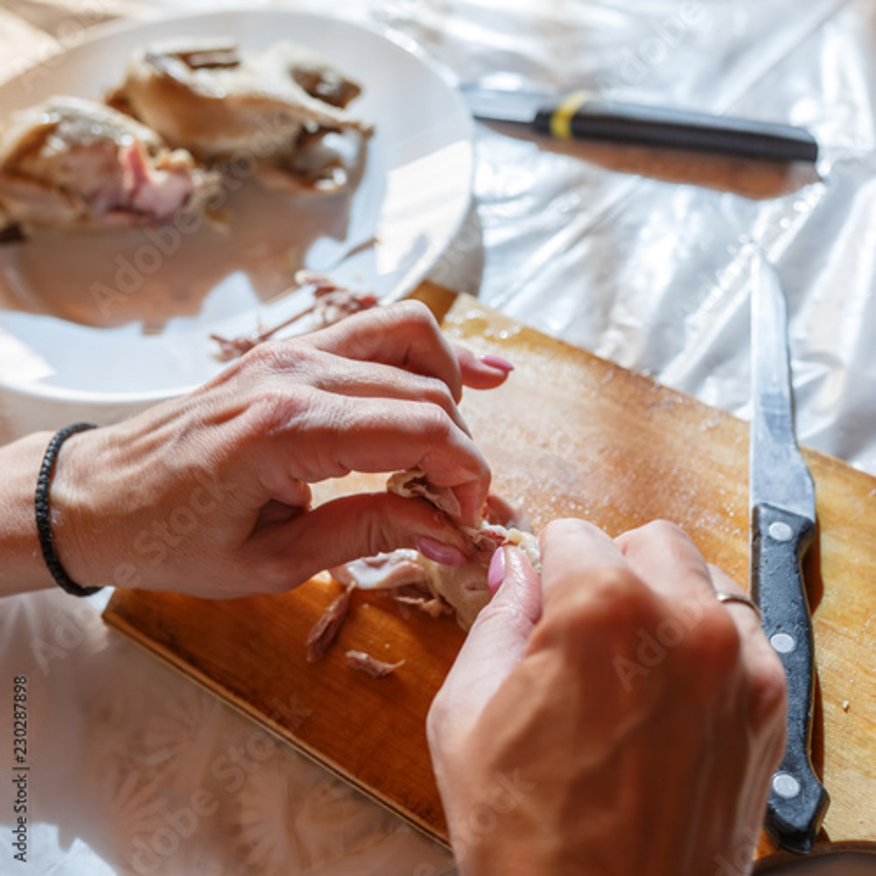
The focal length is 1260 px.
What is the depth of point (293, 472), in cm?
40.1
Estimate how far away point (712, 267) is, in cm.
58.4
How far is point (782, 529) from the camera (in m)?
0.436
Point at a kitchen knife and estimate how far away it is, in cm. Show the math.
Position in the image: (782, 563)
Edge pixels: (766, 263), (803, 852)
Size in pixels = √((803 - 766)² + (852 - 263)²) = 590 px
Physical size ≈ 20.3 cm
Depth = focal length · physical size / size in pixels = 1260 · 20.3 / 590 = 43.4 cm
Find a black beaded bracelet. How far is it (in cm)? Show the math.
Position in the image: (44, 510)
Edge pixels: (55, 435), (58, 586)
Size in pixels = √((58 - 55)² + (586 - 435)²) = 151 px
Physical size ≈ 5.2 cm
Depth = focal length · physical size / size in pixels = 1260 · 5.2 / 151 = 43.4 cm
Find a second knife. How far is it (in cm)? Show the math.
Position in the image: (638, 123)
Edge pixels: (463, 95), (817, 148)
Size in pixels = √((817 - 463)² + (148 - 95)²) = 358 px
Physical size ≈ 18.0 cm
Depth = focal length · physical size / size in pixels = 1260 · 18.0 / 358 = 63.4 cm
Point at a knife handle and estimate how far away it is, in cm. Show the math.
Position in the image: (798, 664)
Edge pixels: (773, 507), (801, 854)
Size in pixels = √((801 - 773)² + (854 - 507)²) = 348 px
Physical size ≈ 11.4 cm
Depth = focal length · physical size / size in pixels = 1260 · 11.4 / 348 = 41.3 cm
